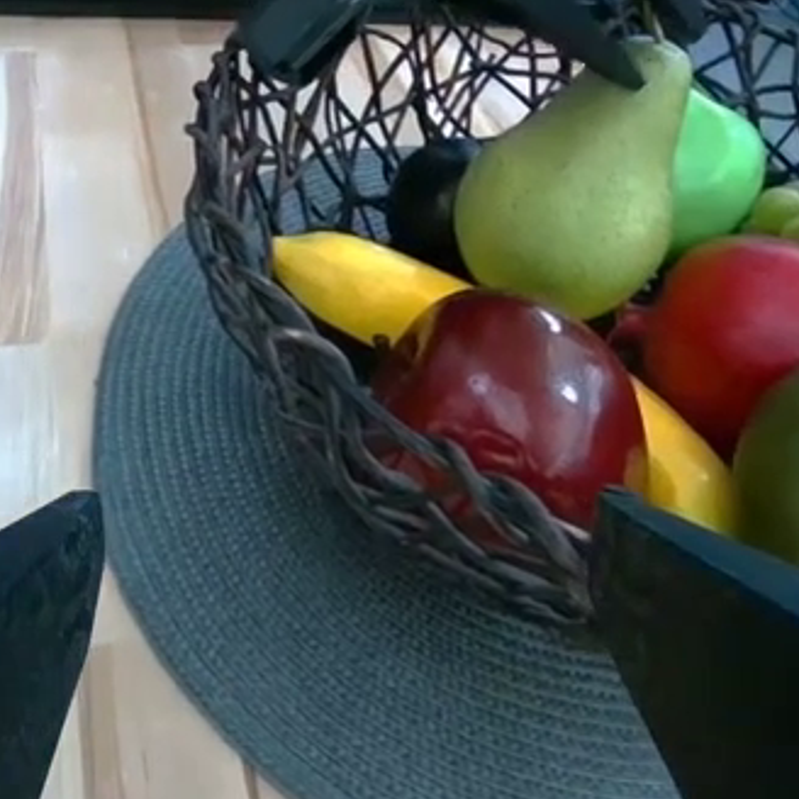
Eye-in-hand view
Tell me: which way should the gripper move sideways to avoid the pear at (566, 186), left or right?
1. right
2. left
2
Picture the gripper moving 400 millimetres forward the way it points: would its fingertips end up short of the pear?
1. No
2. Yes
1
